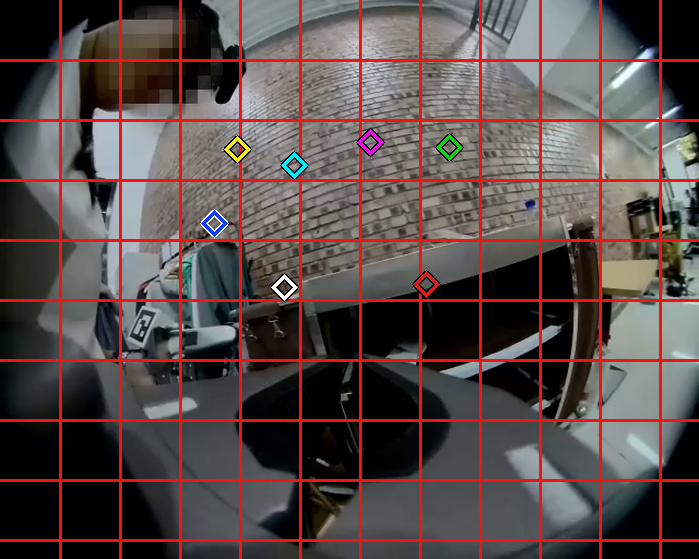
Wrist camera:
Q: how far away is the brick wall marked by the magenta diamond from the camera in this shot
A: 79.0 centimetres
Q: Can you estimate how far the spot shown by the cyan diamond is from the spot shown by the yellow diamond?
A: 64.9 centimetres
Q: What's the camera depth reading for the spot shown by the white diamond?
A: 91.6 centimetres
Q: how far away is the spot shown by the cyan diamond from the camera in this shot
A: 88.0 centimetres
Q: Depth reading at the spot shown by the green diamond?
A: 70.7 centimetres
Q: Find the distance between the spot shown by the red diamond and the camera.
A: 31.5 centimetres
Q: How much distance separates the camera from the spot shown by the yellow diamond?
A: 96.2 centimetres
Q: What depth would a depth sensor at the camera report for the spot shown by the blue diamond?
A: 101.2 centimetres
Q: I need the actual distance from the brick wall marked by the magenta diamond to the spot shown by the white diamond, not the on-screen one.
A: 97.9 centimetres
